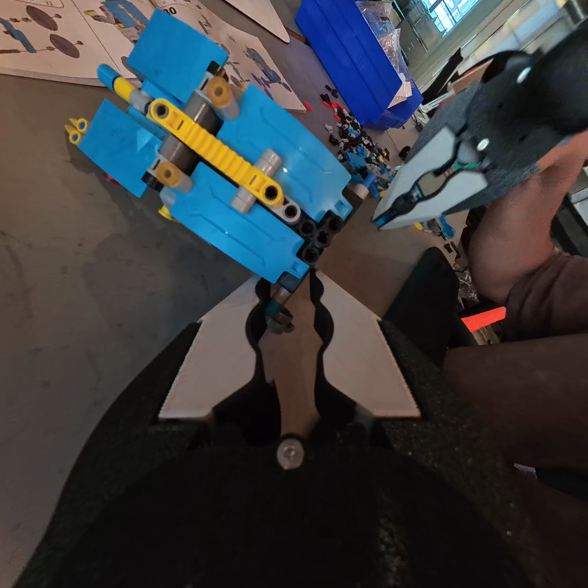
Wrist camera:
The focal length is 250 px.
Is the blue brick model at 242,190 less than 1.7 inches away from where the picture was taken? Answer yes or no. no
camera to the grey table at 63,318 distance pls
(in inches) It's roughly 4.7 inches from the lens.
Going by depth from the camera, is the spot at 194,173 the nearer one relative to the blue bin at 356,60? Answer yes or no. yes
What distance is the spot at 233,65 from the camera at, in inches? Maybe 10.9 inches.
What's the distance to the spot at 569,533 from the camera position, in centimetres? Somewhere near 20.0 centimetres.
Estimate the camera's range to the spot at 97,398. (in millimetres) The camera is 115 millimetres from the spot at 97,398.
